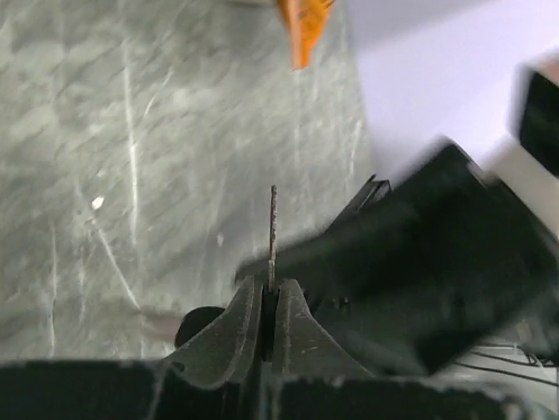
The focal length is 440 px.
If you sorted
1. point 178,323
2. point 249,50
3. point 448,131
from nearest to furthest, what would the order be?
point 178,323 < point 249,50 < point 448,131

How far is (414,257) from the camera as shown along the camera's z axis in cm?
18.7

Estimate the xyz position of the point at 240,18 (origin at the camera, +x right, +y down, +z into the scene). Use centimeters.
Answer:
(-3.2, -15.7, 37.2)

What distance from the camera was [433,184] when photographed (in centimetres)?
19.6

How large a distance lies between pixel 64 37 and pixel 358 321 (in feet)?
0.641

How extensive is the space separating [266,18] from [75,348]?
12.81 inches

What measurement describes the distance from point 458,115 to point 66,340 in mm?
616

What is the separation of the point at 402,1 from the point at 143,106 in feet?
1.652

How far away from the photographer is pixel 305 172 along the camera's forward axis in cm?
46.2

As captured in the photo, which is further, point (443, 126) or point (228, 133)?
point (443, 126)

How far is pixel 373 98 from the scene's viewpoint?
69.6 centimetres

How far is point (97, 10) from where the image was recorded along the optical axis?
0.243m

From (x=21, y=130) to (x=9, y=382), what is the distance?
7.74 inches

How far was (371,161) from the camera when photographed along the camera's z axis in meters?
0.687

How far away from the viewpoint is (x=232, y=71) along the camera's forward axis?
355 mm

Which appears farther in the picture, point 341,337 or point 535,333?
point 535,333

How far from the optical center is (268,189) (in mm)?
389

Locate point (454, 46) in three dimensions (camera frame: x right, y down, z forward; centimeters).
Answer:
(24.9, -23.1, 62.6)

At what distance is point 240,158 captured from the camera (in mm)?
354

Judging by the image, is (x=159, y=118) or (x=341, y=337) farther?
(x=159, y=118)

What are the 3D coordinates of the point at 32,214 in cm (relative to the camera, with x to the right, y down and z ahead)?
(-11.1, 0.2, 20.0)

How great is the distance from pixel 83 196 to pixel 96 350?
3.08 inches

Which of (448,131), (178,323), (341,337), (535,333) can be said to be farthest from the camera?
(448,131)
